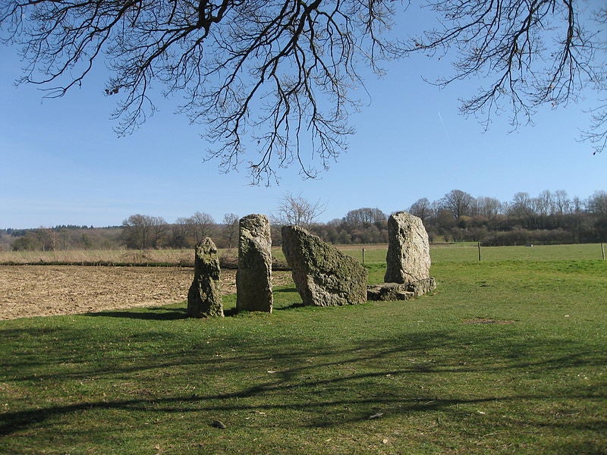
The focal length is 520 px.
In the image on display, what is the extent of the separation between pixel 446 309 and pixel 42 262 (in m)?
32.5

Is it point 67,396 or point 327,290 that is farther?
point 327,290

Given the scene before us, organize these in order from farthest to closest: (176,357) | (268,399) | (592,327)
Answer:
(592,327)
(176,357)
(268,399)

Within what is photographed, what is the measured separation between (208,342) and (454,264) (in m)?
23.9

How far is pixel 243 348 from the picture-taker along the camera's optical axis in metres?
8.38

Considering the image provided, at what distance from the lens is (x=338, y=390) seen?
19.7 feet

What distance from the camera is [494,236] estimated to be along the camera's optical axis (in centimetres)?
7125

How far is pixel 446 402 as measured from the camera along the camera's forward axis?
543cm

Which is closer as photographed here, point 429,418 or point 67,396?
point 429,418

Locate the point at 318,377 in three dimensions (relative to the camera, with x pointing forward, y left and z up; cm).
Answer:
(658, -19, -191)

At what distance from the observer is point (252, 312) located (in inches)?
487

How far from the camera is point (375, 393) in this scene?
19.1 feet

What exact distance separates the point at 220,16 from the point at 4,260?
3648 centimetres

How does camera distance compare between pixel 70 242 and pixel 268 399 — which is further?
pixel 70 242

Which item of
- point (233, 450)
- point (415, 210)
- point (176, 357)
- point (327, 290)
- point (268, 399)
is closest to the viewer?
point (233, 450)

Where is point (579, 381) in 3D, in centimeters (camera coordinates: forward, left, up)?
(589, -315, -176)

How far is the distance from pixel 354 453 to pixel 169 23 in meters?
7.28

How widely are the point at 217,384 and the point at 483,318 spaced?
271 inches

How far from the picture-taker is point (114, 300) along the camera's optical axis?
1596 centimetres

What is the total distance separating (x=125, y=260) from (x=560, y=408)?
110 ft

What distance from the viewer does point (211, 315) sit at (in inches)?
464

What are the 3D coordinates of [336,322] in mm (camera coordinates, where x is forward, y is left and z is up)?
(11172, -715, -2063)

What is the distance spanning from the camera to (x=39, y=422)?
5.46 metres
